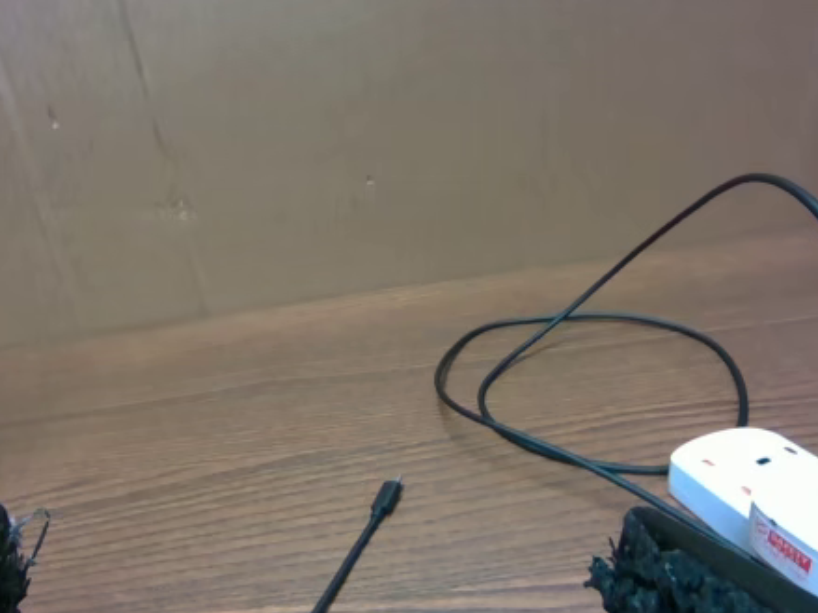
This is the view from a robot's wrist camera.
| jaw tips to the white adapter at (x=798, y=505) forward along the tool axis (cm) | 11.9 |
| the white adapter at (x=798, y=505) offset left or right of the jaws (cm) | right: 19.2 |
